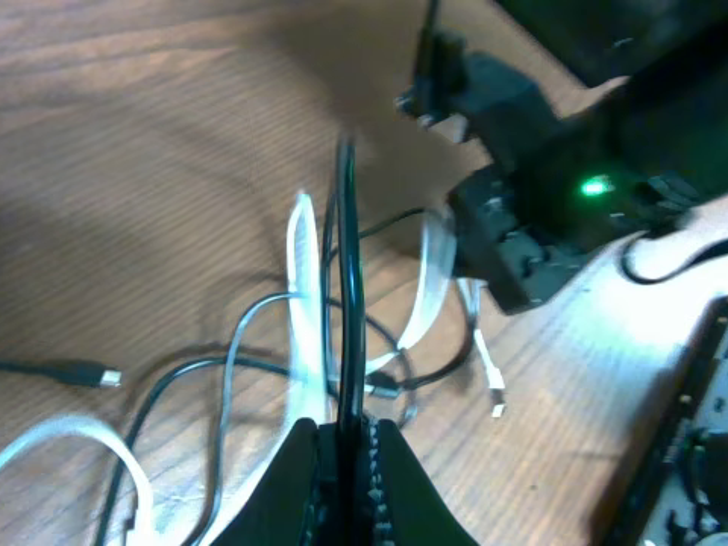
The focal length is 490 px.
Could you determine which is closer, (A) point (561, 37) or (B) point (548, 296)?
(A) point (561, 37)

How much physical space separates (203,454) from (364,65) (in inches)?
10.54

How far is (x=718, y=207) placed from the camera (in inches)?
20.84

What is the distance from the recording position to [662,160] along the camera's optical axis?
169 millimetres

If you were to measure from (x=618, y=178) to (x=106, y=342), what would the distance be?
0.730 feet

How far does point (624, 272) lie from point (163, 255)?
0.361 meters

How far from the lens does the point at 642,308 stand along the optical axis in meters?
0.413

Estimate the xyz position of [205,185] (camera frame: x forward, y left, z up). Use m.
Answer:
(0.262, 0.085, 0.047)

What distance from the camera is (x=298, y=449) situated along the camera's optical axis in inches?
3.05

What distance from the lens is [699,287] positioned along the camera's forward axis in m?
0.464

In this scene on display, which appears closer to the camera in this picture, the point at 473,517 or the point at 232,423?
the point at 232,423

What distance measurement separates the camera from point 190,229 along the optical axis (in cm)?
25.1

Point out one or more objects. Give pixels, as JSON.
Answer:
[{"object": "black cable", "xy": [348, 260]}, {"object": "white cable", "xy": [301, 288]}]

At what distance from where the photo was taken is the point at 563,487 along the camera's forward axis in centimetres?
31.8

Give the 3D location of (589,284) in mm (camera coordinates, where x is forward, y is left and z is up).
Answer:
(389, -175, -9)

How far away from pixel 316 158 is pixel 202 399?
0.155 metres

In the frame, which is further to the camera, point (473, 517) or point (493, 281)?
point (473, 517)

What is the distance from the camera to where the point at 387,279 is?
0.300 metres
